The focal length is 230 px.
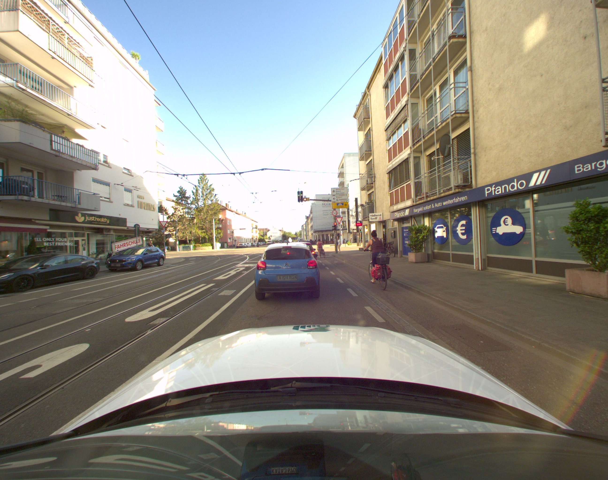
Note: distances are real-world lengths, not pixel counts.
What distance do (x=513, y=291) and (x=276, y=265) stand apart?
18.3 feet

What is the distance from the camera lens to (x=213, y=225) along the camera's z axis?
60049 millimetres

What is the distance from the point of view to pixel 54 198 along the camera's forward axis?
49.3 feet

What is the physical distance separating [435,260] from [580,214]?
6.91 metres

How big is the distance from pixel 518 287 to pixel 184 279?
1111 cm

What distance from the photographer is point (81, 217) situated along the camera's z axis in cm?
1569

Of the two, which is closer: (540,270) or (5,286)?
(540,270)

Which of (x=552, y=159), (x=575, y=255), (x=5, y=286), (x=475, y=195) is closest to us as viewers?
(x=575, y=255)

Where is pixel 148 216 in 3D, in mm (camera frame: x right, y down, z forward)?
(-15937, -2220, 22670)

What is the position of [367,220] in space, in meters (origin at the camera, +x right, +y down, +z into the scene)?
(4.99, -1.52, 19.23)

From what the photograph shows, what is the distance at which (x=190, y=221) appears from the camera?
5578 cm

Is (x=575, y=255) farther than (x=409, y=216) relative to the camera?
No

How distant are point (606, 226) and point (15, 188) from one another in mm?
21355

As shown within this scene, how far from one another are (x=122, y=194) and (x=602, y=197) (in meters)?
26.7

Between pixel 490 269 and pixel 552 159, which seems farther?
pixel 490 269

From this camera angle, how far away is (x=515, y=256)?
7.00m

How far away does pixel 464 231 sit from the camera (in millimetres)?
9141

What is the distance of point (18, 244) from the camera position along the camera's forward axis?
12.8 m

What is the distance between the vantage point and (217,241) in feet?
228

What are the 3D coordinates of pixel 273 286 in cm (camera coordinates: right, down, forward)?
(-89, 120, 578)

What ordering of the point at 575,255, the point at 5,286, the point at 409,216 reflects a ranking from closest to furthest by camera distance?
1. the point at 575,255
2. the point at 5,286
3. the point at 409,216

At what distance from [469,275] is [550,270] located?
5.97 ft

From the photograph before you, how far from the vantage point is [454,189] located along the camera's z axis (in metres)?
8.55
